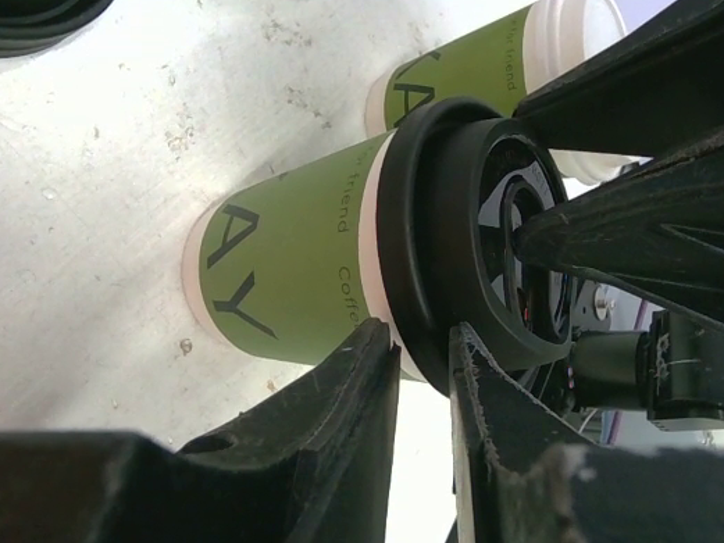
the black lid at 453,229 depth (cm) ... 14.0
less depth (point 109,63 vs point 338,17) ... point 109,63
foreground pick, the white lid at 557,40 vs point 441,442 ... white lid at 557,40
